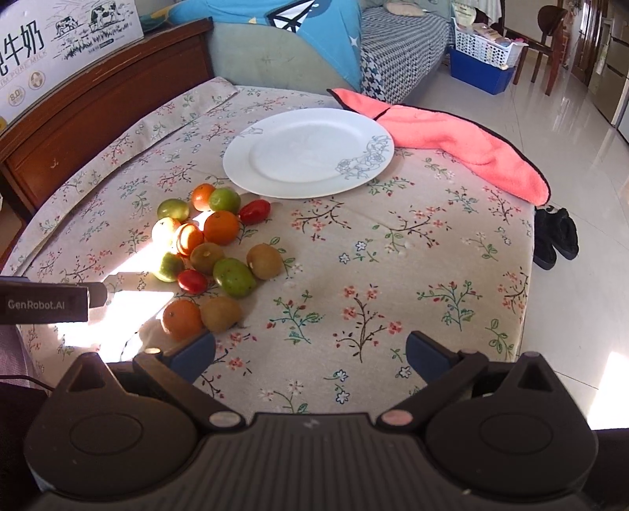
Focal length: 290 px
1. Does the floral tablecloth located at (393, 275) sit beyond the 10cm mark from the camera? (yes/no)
Yes.
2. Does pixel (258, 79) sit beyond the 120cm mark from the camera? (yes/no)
No.
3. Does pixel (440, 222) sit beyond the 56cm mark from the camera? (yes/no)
No.
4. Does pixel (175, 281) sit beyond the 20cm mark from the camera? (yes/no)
Yes.
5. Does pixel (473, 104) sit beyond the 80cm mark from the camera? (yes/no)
Yes.
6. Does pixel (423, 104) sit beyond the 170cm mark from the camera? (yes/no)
No.
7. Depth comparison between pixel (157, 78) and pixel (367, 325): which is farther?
Pixel (157, 78).
